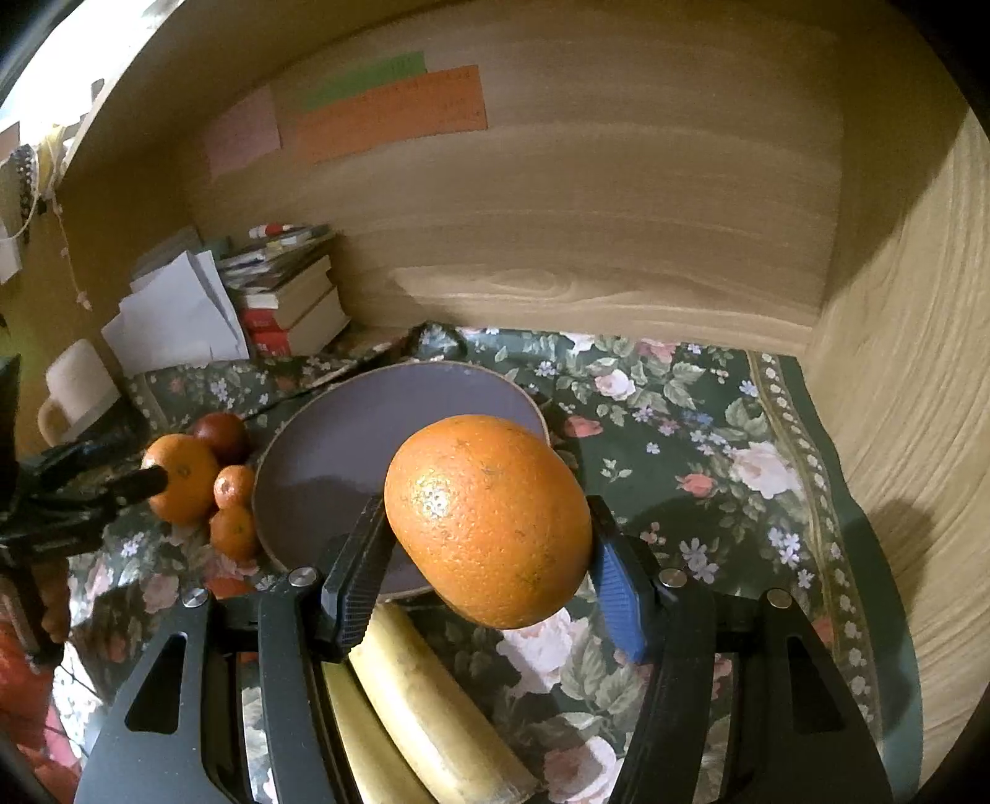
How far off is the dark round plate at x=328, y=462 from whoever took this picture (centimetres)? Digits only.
25.2
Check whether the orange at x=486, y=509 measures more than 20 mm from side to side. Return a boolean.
true
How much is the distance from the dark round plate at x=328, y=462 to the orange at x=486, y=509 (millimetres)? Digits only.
204
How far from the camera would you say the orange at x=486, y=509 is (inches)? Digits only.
3.2
